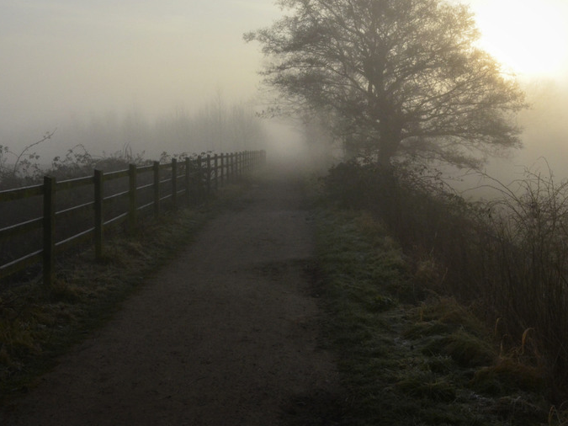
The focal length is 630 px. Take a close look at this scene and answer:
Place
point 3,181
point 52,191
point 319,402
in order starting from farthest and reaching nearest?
point 3,181 > point 52,191 > point 319,402

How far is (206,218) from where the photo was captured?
51.2ft

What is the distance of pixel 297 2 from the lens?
24524 millimetres

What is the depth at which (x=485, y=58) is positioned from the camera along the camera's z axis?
2344cm

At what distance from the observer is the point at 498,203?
798cm

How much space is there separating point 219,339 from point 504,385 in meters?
2.53

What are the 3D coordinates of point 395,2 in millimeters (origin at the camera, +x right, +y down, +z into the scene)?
(4052, -7714, 23192)

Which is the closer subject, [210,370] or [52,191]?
[210,370]

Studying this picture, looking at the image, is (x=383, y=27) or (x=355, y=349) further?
(x=383, y=27)

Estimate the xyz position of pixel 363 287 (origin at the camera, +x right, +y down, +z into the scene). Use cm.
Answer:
(99, 93, 804)

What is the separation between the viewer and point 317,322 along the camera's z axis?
22.1 feet

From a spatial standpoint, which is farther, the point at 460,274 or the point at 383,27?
the point at 383,27

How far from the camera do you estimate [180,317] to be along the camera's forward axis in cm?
674

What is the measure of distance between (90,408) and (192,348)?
1481 millimetres

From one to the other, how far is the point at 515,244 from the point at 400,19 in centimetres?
1791

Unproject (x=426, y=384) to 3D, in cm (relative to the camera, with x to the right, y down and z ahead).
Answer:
(104, 126, 476)

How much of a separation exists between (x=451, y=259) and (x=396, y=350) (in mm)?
3241

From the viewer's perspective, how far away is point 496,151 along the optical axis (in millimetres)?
24911

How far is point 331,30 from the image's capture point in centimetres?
2380

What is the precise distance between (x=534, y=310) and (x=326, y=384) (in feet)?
6.39

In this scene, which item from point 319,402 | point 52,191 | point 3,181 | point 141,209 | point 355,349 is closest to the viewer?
point 319,402

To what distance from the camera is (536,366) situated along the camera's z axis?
5.06 metres

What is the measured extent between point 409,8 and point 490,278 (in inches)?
721
